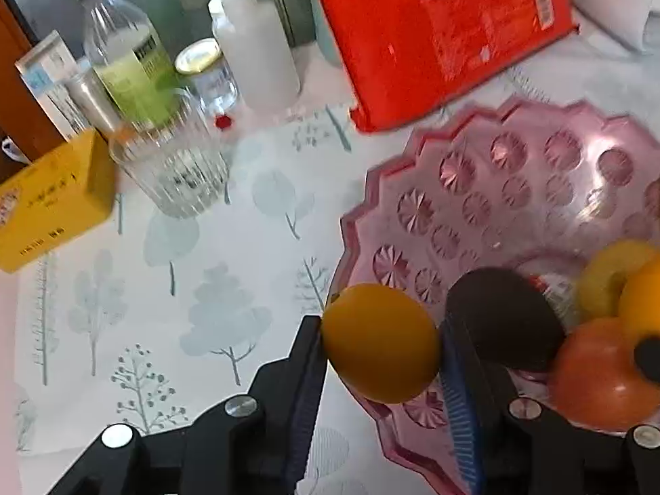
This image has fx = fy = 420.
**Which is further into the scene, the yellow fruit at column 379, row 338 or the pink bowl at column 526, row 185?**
pink bowl

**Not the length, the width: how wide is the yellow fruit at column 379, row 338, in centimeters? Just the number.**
3.5

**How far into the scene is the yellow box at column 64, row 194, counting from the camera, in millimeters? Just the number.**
324

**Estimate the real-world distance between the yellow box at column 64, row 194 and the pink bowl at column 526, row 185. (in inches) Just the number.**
16.4

